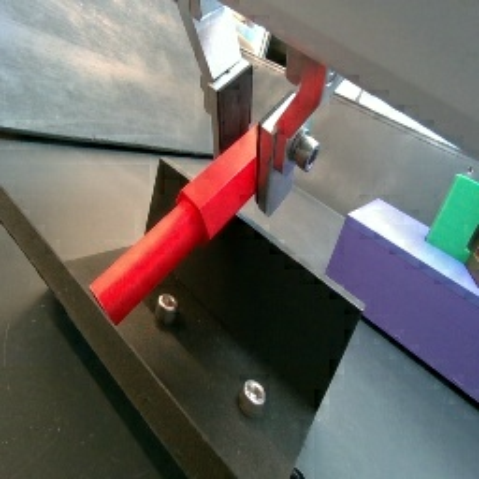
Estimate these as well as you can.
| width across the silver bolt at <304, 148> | 1.1 cm. |
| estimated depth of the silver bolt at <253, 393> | 11.7 cm. |
